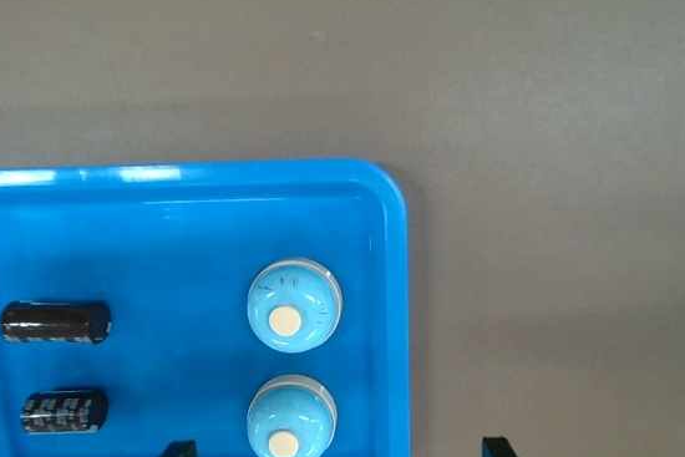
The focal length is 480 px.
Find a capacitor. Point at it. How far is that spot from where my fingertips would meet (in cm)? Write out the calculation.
Where the fingertips would meet: at (339, 447), depth ≈ 16.4 cm
Capacitor: at (56, 321), depth ≈ 31.9 cm
Forward = object depth - fingertip depth = 31.9 - 16.4 = 15.5 cm
Right of the fingertips ≈ -19.9 cm
Down from the fingertips ≈ -2.6 cm
Straight-line distance = √(forward² + right² + down²) = √(15.5² + (-19.9)² + (-2.6)²) = 25.4 cm
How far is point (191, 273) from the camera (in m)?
0.341
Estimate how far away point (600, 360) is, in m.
0.347
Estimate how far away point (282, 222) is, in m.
0.331
